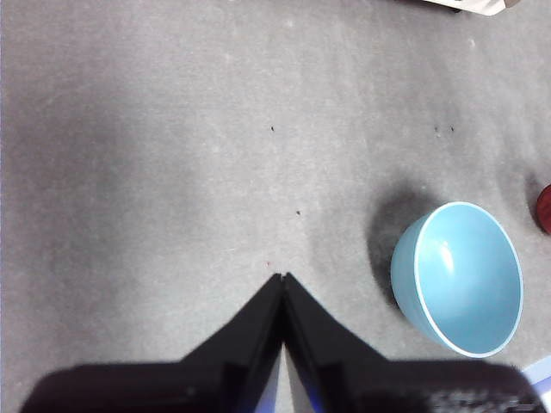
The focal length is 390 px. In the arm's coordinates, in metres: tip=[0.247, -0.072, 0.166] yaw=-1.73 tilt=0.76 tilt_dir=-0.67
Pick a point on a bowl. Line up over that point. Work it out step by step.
Bowl: at (456, 275)
Where the gripper would land: (184, 314)
Offset right in the picture: about 0.252 m
Offset up in the picture: about 0.035 m
Picture right, in the arm's axes = (cos(yaw), sin(yaw)) = (cos(-1.73), sin(-1.73)) = (-0.159, -0.987)
Picture up, in the arm's axes = (-sin(yaw), cos(yaw)) = (0.987, -0.159)
Move = offset right * picture right + offset up * picture up = 0.252 * (-0.159, -0.987) + 0.035 * (0.987, -0.159) = (-0.006, -0.254) m
Target = tip + move = (0.247, -0.072) + (-0.006, -0.254) = (0.241, -0.326) m
Distance to move = sqrt((-0.006)^2 + (-0.254)^2) = 0.254 m
Lined up before moving (within 0.02 m)? 0.254 >= 0.02, so no
